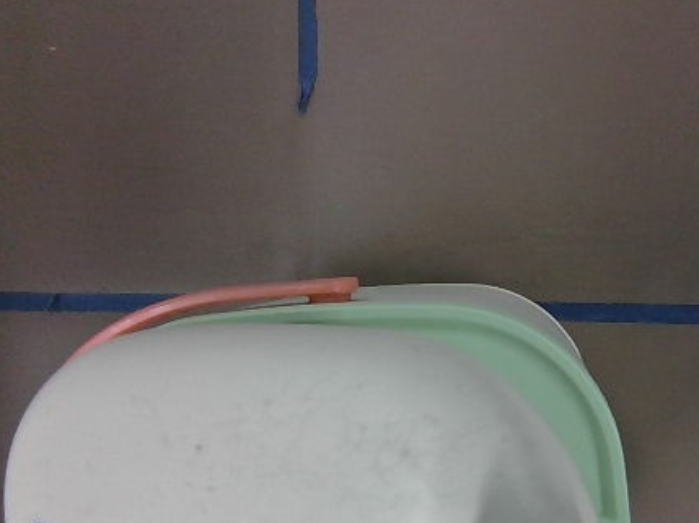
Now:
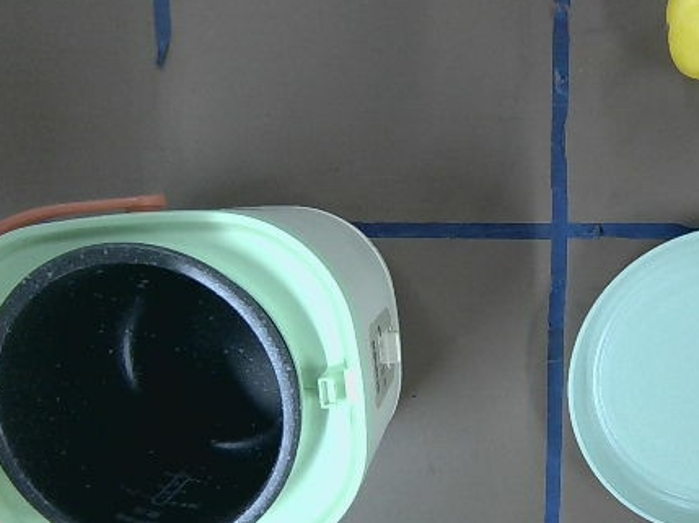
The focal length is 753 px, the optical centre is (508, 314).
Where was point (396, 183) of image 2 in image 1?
[584, 255]
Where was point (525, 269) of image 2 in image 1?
out of view
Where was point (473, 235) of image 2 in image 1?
[675, 320]
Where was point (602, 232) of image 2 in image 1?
out of view
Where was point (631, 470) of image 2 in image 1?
out of view
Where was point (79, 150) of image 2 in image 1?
[197, 211]
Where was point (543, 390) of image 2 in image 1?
out of view
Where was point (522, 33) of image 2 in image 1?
out of view
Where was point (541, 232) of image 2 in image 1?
out of view
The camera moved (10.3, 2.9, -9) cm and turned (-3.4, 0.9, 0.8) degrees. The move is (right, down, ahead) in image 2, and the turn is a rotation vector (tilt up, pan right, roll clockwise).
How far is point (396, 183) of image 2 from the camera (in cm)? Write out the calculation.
In image 1: (584, 255)
Lens distortion: small
With the camera's turn undone = (584, 255) rotated by (3.4, -0.9, -0.8) degrees = (571, 209)
Disparity in x = 571 - 396 = 175 px
Pixels from centre = 571 - 508 = 63 px
Depth = (focal length × move right - pixels from centre × move ahead) / disparity = (753 × 10.3 - 63 × (-9)) / 175 = (7755.9 - (-567)) / 175 = 8322.9 / 175 = 47.6 cm
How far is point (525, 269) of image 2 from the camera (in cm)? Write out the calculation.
In image 1: out of view, so can't triangulate
Depth ≈ 48.5 cm
